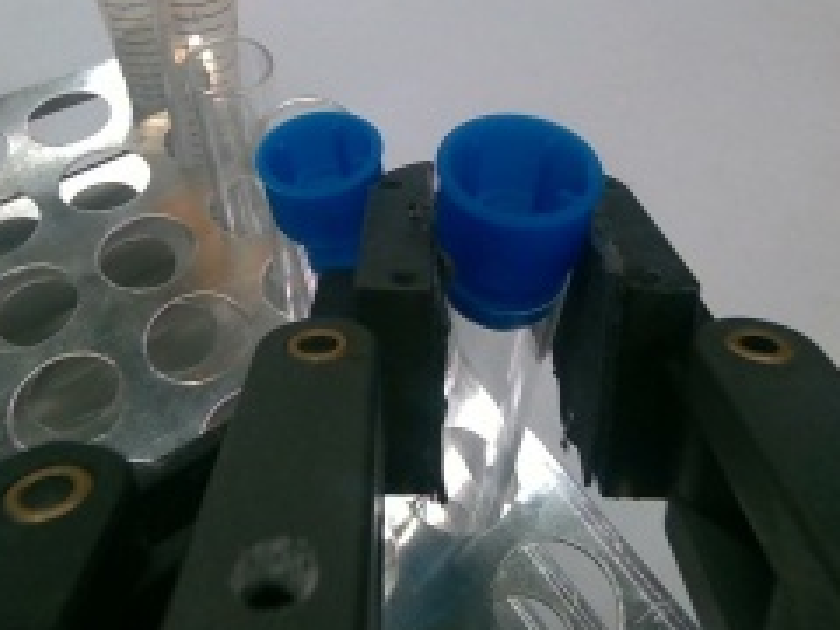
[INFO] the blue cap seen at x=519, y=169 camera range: 10 centimeters
